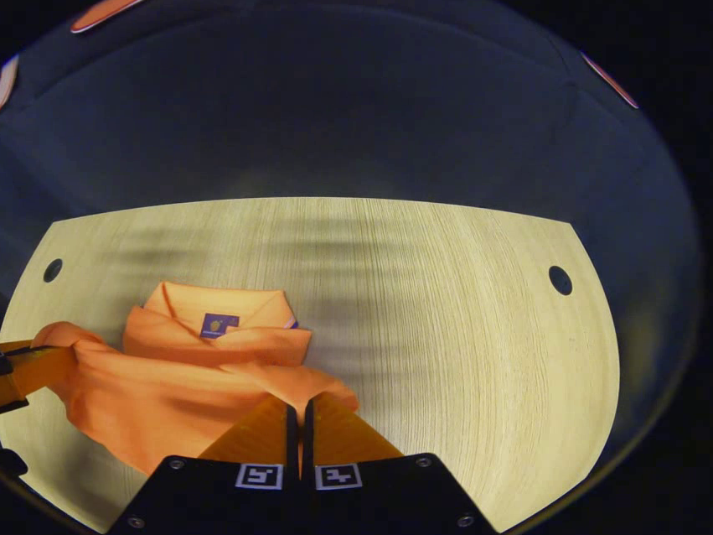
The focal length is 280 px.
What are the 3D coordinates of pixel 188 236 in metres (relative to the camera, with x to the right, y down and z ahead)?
(-0.232, -0.053, 0.321)

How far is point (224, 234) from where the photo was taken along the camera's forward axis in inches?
12.97

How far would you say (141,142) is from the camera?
0.220 m

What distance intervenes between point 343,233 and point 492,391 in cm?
28.1

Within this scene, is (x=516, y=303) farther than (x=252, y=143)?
Yes

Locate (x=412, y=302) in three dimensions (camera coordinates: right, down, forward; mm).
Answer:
(64, 43, 292)

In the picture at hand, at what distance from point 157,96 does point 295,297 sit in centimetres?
30.5

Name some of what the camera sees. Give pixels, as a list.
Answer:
- shirt [161,390]

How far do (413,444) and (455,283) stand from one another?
207 mm

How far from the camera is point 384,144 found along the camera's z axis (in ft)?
0.896

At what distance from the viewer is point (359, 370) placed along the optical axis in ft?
0.782

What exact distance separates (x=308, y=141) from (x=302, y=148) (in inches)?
0.58

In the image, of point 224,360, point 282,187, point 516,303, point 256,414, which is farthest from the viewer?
point 282,187

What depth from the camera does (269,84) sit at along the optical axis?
0.190 m

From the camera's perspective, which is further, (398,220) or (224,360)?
(398,220)

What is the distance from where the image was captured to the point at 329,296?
0.287 m

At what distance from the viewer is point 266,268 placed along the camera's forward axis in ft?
0.989

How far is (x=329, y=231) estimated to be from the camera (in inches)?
13.67
